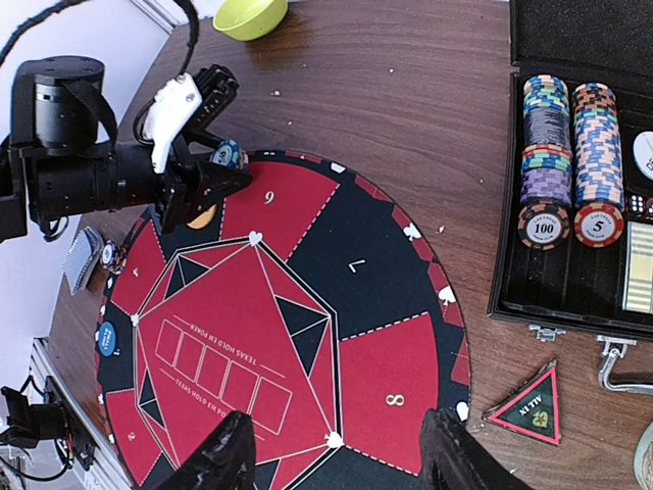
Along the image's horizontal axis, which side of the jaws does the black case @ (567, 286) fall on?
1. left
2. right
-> 2.
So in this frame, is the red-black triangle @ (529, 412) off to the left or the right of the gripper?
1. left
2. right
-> 2.
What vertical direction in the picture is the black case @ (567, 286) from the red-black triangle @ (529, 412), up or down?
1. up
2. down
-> 1.
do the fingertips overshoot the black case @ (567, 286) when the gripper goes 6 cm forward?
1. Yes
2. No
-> 2.
